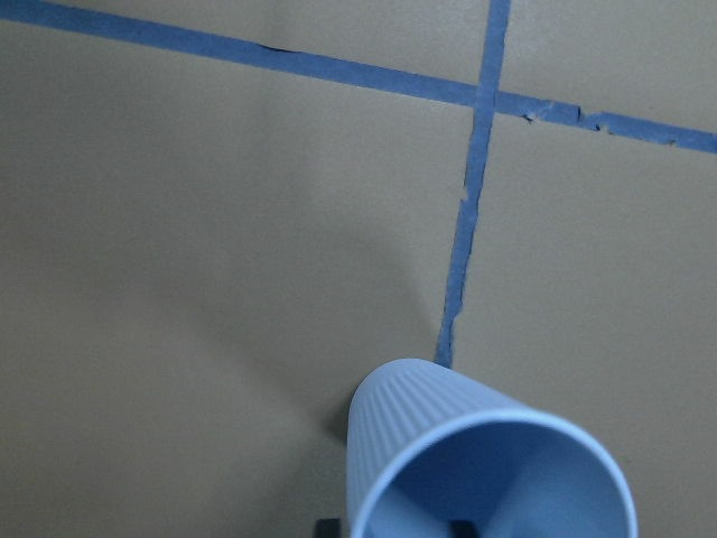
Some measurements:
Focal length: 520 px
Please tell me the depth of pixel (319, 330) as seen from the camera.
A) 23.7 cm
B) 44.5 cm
A)
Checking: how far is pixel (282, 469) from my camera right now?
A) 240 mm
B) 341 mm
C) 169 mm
A)
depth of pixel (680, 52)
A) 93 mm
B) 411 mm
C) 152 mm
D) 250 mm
D)
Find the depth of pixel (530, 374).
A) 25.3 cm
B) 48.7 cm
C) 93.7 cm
A)
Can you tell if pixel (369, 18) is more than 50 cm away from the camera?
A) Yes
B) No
B)
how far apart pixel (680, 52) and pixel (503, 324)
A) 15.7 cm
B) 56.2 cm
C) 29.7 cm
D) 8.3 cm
A)
